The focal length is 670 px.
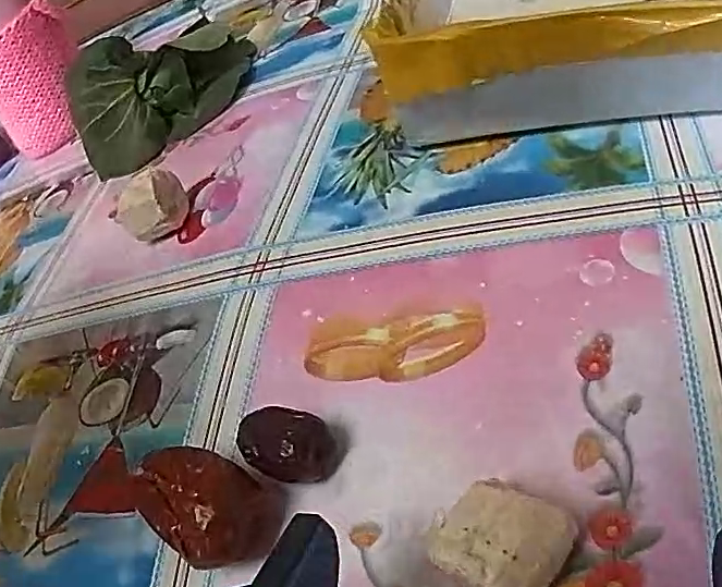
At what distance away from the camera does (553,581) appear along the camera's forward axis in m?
0.128

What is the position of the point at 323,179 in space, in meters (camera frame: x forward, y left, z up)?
(0.264, 0.016, 0.045)

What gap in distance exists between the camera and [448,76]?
8.61 inches

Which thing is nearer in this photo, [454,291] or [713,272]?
[713,272]

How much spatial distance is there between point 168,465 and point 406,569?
66 mm

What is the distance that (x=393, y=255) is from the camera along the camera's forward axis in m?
0.217

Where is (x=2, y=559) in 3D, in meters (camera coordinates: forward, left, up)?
(0.201, 0.134, -0.088)

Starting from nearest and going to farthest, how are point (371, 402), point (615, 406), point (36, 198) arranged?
point (615, 406)
point (371, 402)
point (36, 198)

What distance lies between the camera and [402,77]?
22.5 centimetres

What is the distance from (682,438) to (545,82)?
13.1cm

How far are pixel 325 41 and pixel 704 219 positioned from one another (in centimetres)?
26.4

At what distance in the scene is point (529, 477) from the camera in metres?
0.147

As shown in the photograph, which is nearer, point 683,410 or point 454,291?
point 683,410

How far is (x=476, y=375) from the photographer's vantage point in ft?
0.566

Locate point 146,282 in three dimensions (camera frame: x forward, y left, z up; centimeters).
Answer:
(26.8, 9.0, 0.6)

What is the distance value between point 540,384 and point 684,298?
46 mm

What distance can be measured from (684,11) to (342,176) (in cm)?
14.0

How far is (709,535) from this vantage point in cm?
11.9

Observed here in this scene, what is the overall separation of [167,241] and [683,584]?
0.787 ft

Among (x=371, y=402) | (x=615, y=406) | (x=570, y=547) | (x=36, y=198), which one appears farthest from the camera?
(x=36, y=198)

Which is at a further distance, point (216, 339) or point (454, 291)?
point (216, 339)

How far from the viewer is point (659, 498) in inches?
5.12

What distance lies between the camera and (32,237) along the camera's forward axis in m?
0.362
